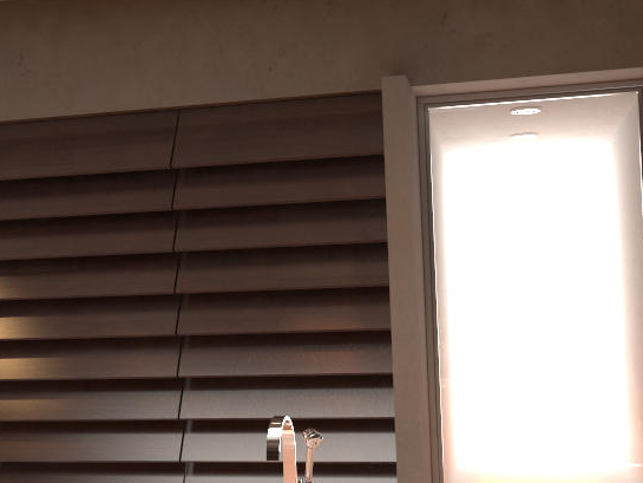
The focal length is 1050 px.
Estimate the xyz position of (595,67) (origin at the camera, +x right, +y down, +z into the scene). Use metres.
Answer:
(1.14, -0.72, 4.48)

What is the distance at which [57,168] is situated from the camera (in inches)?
190

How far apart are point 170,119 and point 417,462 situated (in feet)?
6.29

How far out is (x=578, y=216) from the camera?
4735 mm

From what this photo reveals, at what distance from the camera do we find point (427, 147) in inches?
192

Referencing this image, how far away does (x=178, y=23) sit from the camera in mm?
4817

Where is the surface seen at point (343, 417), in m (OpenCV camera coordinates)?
(0.10, 0.76, 4.51)

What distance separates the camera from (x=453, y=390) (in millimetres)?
4795

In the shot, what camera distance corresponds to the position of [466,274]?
4.81 meters

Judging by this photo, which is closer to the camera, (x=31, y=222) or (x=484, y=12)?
(x=484, y=12)

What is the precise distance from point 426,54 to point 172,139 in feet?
3.94

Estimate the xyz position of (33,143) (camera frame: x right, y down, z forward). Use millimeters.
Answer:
(-1376, -469, 4935)

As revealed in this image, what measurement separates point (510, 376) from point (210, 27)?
2.08 meters

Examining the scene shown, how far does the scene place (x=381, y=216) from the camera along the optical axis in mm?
4585

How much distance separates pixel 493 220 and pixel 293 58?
116 centimetres

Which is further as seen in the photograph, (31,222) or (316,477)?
(31,222)

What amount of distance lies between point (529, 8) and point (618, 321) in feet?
4.63

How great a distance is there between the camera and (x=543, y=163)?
15.7 ft

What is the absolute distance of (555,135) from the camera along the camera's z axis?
4.77m

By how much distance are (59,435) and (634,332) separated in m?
2.64
